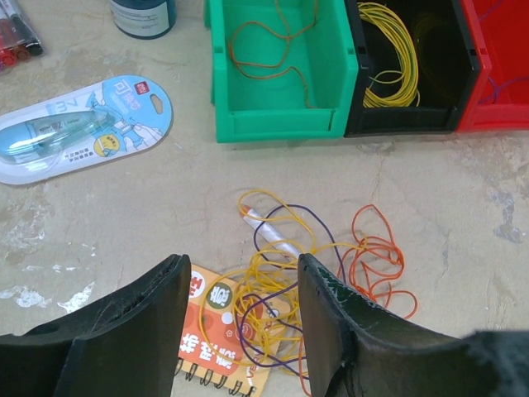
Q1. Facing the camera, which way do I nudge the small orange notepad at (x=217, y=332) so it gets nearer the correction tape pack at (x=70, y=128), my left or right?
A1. right

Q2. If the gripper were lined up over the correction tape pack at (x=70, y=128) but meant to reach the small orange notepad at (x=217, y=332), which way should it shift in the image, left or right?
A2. right

